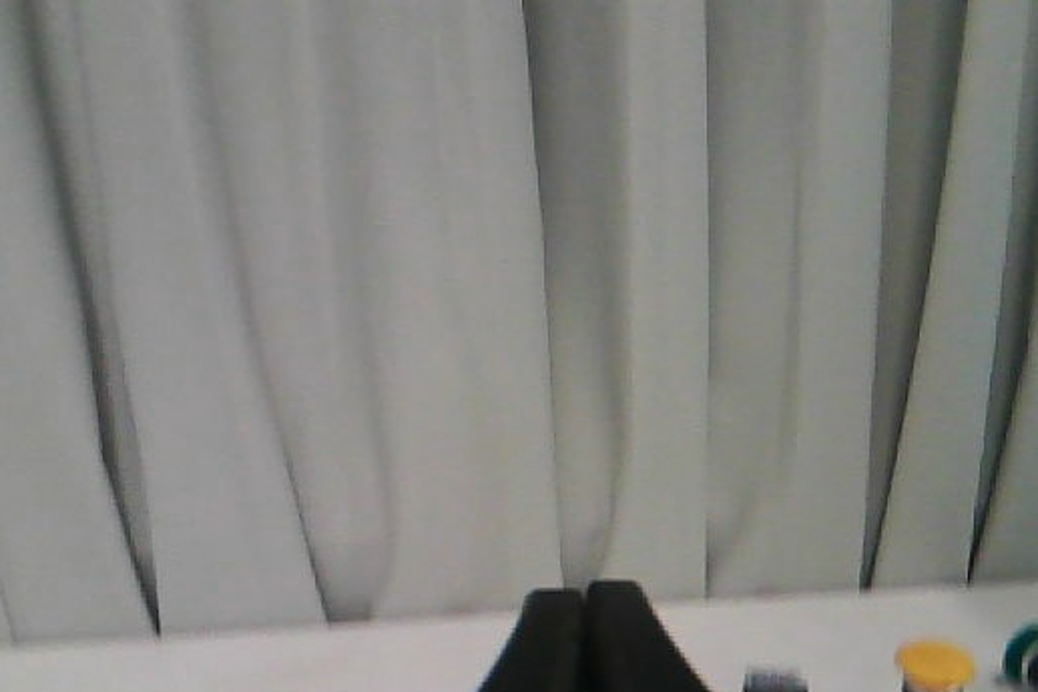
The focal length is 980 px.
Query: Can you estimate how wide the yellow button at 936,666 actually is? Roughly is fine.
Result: 4 cm, roughly.
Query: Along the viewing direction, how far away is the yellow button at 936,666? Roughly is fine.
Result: Around 50 cm.
